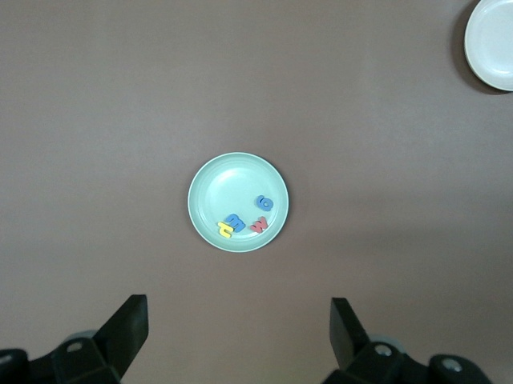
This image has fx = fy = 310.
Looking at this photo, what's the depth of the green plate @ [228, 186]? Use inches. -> ~24.9 in
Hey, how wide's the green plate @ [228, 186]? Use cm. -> ~19.9 cm
